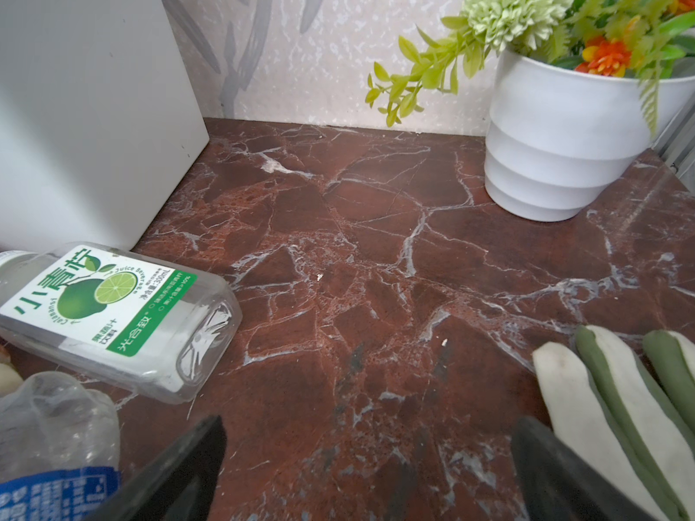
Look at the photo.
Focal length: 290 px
To find the green-and-white glove seen at (661, 406) in the image after spotting the lime-labelled bottle seen at (106, 311), should I look left or right?
right

From the camera's angle, does the lime-labelled bottle seen at (106, 311) head right if it's pushed away from the green-and-white glove seen at (661, 406)?
no

